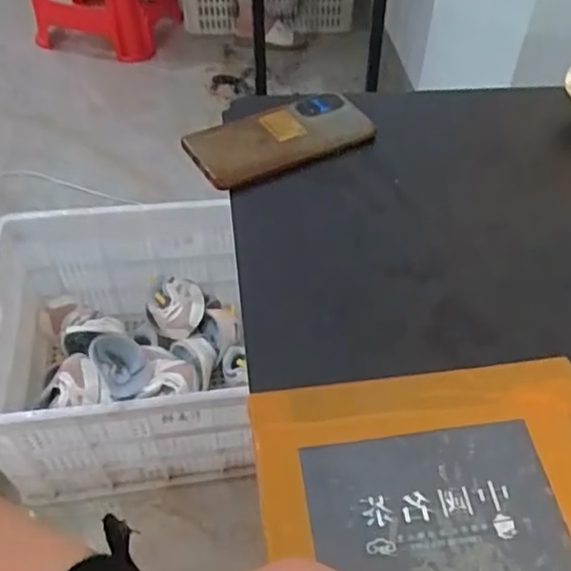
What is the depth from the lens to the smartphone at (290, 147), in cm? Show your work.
Edge pixels: (196, 166), (358, 108)
Real size parallel to the image plane ≈ 15.5 cm
Size in the image = √((358 - 196)² + (166 - 108)²) = 172 px
Focal length ≈ 620 px
Distance from the camera = focal length · real size / size in the image = 620 · 15.5 / 172 = 55.9 cm
